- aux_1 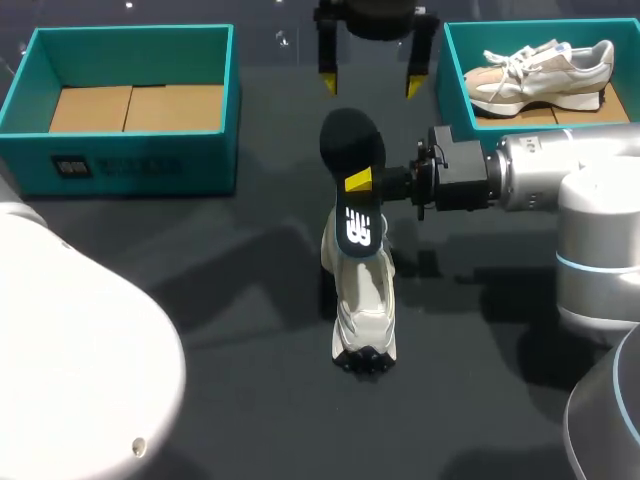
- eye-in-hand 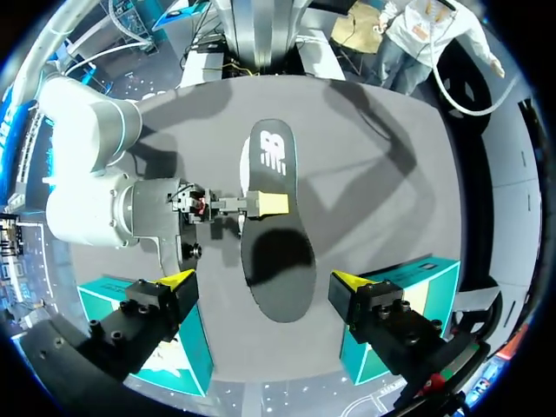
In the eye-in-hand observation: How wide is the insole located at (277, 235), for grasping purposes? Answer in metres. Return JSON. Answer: {"estimate_m": 0.068}
